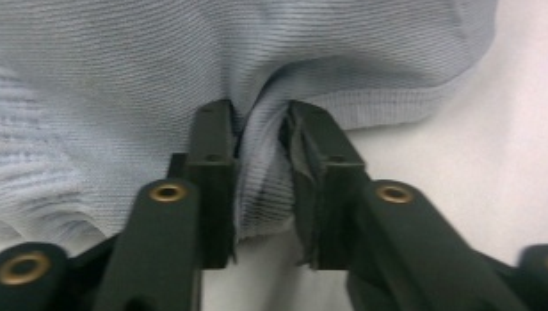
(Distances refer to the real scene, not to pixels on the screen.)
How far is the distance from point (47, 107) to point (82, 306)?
0.218 ft

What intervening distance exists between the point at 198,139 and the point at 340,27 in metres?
0.04

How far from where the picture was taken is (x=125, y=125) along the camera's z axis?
0.11 m

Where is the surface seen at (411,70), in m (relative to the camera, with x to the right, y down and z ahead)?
(0.040, -0.025, 0.117)

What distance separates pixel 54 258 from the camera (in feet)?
0.20

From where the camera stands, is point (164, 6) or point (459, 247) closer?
point (459, 247)

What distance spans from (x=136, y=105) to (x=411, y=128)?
105 mm

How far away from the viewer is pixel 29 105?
0.10m

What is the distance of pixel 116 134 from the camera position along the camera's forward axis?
0.11 m

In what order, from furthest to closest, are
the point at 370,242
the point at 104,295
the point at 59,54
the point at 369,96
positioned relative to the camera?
the point at 369,96, the point at 59,54, the point at 370,242, the point at 104,295

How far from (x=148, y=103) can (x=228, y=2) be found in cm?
3.6

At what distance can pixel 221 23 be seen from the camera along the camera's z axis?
0.315 feet

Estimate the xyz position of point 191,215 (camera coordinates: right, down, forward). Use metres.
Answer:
(-0.015, 0.011, 0.069)

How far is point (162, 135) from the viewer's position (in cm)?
11.6

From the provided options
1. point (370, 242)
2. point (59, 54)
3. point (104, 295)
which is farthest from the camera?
point (59, 54)

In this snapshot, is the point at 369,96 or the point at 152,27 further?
the point at 369,96

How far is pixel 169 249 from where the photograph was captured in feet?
0.20

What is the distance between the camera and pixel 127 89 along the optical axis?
0.331 ft

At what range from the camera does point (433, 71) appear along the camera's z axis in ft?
0.40

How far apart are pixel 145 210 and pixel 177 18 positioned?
0.05 metres

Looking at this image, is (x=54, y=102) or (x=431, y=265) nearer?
(x=431, y=265)

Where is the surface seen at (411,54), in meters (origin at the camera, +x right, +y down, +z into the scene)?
(0.038, -0.028, 0.112)

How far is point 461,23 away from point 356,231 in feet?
0.23
